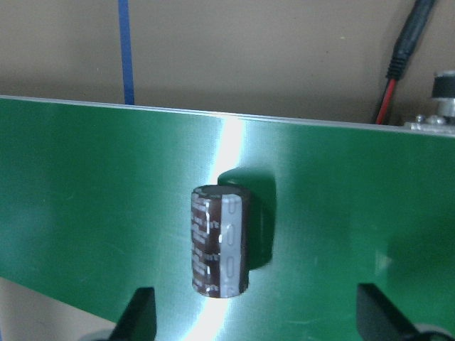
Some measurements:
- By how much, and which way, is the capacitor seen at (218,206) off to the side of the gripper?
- left 0.017 m
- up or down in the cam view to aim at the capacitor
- up
